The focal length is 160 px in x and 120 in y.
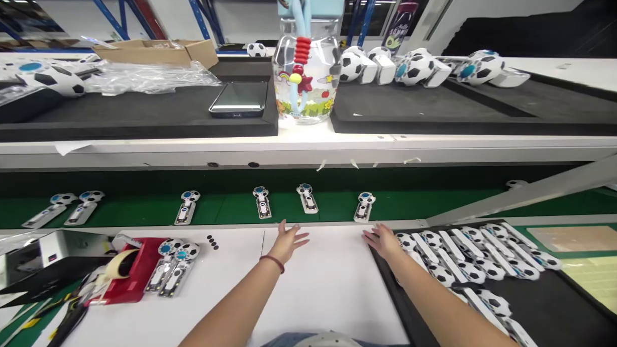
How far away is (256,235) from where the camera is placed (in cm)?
57.3

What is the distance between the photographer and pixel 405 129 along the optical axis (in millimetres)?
226

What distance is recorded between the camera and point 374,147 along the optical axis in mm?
221

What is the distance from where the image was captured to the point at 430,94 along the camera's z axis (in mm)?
324

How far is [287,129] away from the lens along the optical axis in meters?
0.228

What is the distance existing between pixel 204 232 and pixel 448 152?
0.765 metres

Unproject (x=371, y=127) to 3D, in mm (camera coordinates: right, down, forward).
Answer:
(87, -85, 223)

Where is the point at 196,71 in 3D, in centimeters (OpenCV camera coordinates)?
(-22.8, -27.4, 30.0)

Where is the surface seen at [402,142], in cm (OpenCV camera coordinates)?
(12.7, -5.6, 22.5)

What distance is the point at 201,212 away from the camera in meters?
0.633

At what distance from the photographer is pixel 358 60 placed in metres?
0.322

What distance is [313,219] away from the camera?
0.649 metres

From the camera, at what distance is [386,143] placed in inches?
8.72
